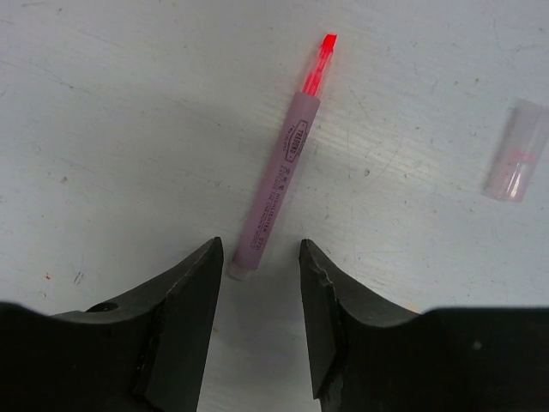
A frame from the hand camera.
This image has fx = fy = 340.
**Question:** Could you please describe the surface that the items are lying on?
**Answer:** They are lying on a flat, pale grey surface with some scuffs and small marks.

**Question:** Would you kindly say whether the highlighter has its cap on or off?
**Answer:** The highlighter's cap is off.

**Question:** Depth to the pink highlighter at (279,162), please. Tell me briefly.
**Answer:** Its depth is about 0.138 m.

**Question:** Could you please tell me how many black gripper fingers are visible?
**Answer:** There are two black gripper fingers visible.

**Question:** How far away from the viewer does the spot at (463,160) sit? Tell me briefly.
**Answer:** Around 0.143 m.

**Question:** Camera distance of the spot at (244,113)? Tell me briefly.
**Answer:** 0.141 m.

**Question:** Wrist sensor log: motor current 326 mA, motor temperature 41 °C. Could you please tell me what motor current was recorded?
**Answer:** The recorded motor current was 326 mA.

